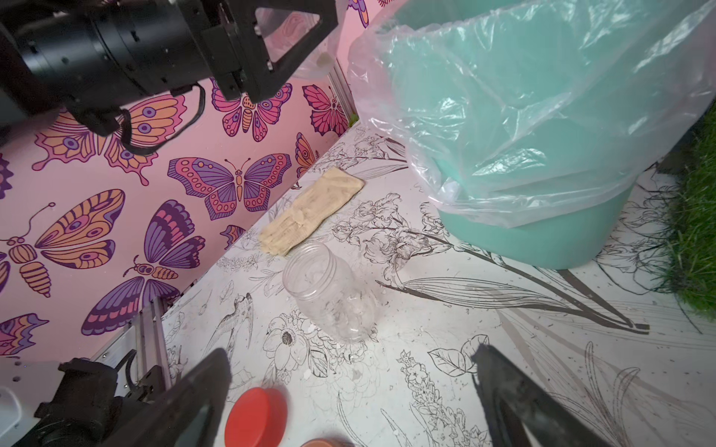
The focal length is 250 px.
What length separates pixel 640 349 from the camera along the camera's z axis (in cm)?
21.8

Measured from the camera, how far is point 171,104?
539 millimetres

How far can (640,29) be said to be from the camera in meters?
0.115

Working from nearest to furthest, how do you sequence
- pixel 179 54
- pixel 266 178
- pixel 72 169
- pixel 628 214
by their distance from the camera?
pixel 179 54 < pixel 628 214 < pixel 72 169 < pixel 266 178

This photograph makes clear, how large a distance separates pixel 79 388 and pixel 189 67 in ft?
1.203

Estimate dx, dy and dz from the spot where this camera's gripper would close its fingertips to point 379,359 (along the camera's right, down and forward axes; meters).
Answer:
(0.033, 0.108, 0.211)

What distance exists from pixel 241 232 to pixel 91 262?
30.3 cm

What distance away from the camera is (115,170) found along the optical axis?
0.512 m

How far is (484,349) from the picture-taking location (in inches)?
3.61

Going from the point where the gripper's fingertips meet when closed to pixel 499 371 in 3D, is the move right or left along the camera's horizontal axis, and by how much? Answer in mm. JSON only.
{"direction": "right", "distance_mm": 48}

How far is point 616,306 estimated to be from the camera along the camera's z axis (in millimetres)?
243

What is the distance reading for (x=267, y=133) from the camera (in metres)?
0.684

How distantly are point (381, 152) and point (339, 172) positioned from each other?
0.110 m

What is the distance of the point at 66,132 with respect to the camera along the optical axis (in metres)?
0.457

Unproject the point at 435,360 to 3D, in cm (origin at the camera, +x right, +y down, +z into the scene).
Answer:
(9.3, 14.7, 28.0)

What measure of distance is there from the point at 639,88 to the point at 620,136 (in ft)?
0.084

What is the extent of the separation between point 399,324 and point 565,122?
259 millimetres

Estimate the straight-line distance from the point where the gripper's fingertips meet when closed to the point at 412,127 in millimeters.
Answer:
153

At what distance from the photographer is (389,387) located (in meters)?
0.283

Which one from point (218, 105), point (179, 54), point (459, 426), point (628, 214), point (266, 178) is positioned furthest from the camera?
point (266, 178)

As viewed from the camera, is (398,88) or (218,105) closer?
(398,88)

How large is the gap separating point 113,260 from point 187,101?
0.362m

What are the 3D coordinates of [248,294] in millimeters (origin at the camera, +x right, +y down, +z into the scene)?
(-199, 135, 484)

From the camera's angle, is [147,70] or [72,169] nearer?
[147,70]

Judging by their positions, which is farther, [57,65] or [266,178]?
[266,178]

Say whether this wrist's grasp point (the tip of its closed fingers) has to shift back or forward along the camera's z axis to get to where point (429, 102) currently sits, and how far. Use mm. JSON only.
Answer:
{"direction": "forward", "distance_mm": 83}

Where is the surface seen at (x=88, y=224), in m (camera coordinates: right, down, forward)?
(-0.534, 0.011, 0.509)
